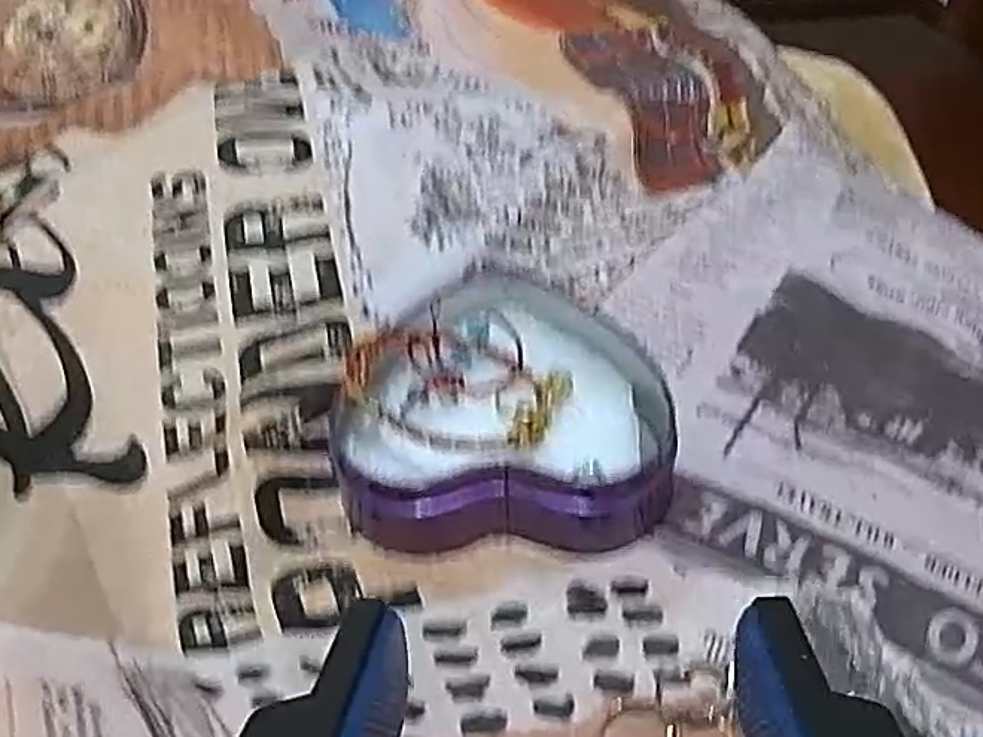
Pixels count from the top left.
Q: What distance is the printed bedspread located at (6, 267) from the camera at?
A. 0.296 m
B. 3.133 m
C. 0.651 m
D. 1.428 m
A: A
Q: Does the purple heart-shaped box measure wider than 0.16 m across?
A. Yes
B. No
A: B
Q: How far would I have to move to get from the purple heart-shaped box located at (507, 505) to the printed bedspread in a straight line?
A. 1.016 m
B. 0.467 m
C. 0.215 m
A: C
